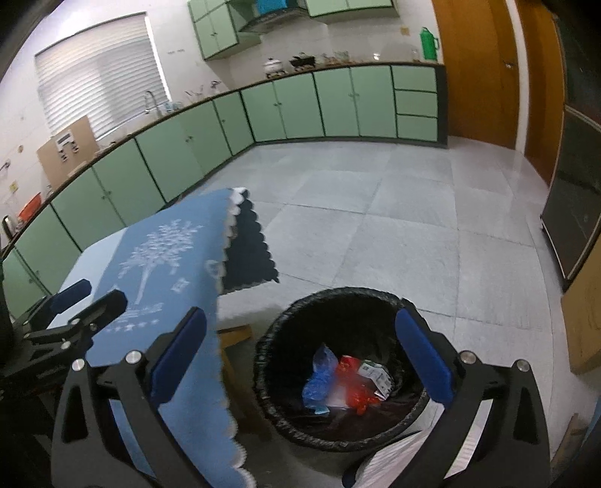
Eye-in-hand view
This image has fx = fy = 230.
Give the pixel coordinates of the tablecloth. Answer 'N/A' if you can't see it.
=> (x=165, y=263)
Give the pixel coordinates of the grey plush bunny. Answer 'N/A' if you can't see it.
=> N/A
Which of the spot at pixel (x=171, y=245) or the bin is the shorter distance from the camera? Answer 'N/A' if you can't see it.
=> The spot at pixel (x=171, y=245)
